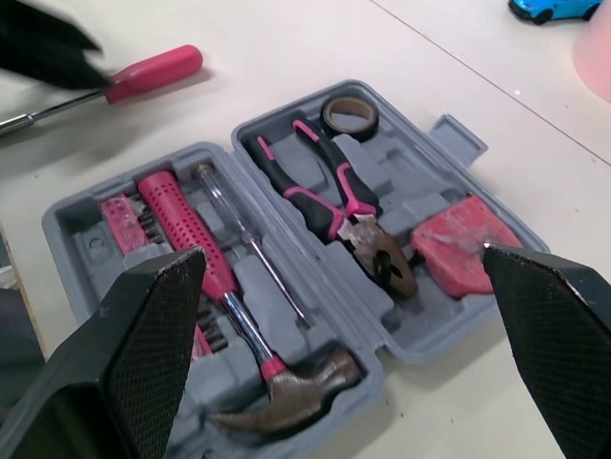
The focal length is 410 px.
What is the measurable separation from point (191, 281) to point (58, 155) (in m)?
0.27

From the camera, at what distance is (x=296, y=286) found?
22.7 cm

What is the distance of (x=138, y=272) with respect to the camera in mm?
76

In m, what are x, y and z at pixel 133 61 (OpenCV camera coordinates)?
(-0.154, -0.150, 0.359)

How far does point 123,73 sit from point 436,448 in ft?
1.11

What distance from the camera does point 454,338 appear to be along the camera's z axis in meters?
0.21

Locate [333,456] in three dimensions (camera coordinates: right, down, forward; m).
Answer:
(0.013, 0.107, 0.190)

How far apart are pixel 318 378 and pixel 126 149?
22.0cm

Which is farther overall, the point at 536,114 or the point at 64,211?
the point at 536,114

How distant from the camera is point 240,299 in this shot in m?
0.23

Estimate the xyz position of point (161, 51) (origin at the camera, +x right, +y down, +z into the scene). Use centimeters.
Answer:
(-13.2, -16.3, 36.8)

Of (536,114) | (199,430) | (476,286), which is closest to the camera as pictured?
(199,430)

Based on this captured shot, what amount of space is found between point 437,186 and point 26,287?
26.6 cm

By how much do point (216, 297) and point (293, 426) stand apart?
8.0 cm

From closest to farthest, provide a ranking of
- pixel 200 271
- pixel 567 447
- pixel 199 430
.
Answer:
1. pixel 567 447
2. pixel 200 271
3. pixel 199 430

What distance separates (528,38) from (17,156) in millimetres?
463

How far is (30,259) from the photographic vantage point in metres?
0.25

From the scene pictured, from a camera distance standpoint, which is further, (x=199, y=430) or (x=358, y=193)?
(x=358, y=193)

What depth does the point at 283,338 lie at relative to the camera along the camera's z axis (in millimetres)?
213

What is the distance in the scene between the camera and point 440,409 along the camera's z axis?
0.660ft

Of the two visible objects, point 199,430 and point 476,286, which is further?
point 476,286

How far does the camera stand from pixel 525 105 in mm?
334

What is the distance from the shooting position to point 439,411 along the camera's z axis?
0.658 ft
